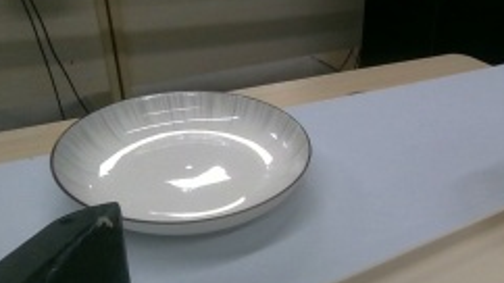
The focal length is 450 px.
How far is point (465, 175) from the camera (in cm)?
37.1
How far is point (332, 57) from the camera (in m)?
1.803
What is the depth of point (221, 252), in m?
0.286
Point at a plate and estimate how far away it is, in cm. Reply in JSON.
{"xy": [196, 157], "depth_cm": 36.1}
